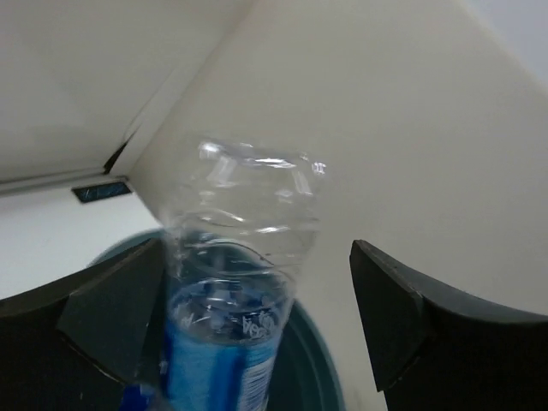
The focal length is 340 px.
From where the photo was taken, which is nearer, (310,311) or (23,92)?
(23,92)

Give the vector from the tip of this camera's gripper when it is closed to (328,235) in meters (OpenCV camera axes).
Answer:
(0.104, 0.027, 0.395)

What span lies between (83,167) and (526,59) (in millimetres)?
648

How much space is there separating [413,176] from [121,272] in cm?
44.2

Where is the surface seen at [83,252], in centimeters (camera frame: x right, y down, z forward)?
(-26.3, 6.2, 47.8)

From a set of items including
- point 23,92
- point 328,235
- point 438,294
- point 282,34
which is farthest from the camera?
point 328,235

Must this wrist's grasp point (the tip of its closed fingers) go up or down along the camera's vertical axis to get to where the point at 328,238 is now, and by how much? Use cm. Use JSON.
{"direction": "down", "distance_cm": 3.1}

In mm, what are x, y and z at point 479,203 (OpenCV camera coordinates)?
(278, -7, 436)

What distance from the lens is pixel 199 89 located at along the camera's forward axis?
22.40 inches

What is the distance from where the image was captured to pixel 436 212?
46.6 centimetres

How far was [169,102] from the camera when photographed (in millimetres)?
581

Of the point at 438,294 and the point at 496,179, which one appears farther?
the point at 496,179

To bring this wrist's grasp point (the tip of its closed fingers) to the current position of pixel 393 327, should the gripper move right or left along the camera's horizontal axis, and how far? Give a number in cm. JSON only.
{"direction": "right", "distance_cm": 4.2}

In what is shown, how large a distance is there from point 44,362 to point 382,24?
0.495m

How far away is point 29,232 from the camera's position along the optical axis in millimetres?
443

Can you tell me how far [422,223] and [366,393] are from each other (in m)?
0.333

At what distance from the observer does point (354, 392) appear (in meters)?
0.602

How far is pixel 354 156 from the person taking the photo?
495mm

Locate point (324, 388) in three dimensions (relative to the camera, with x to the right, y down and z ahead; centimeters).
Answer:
(4.9, 15.4, 28.6)

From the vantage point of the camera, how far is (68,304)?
8.1cm

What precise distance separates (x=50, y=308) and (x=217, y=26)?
0.513 metres

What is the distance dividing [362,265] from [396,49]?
15.94 inches

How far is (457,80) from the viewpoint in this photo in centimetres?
41.3

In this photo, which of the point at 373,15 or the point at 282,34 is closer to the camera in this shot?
the point at 373,15

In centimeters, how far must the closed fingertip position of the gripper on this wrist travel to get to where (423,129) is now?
38.5

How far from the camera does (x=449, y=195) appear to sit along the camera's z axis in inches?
17.78

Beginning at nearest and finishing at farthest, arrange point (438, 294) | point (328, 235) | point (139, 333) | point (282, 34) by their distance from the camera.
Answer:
point (438, 294) → point (139, 333) → point (282, 34) → point (328, 235)
